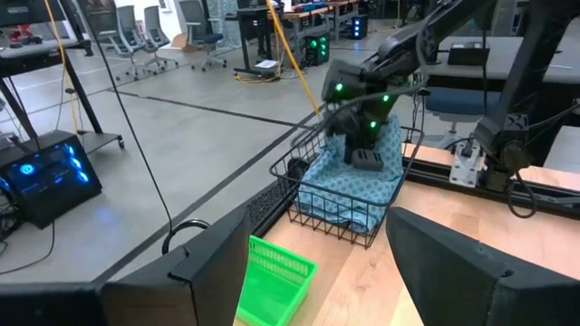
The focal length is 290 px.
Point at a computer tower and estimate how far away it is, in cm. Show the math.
Position in the image: (49, 180)
Opposite edges: (28, 141), (64, 213)
Size in pixels = √((64 - 28)² + (213 - 141)²) = 80 px
Real size ≈ 53.2 cm
Distance = focal length × real size / size in pixels = 290 × 53.2 / 80 = 192.8 cm
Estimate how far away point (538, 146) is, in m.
0.835
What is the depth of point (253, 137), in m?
2.819
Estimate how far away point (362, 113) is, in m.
0.527
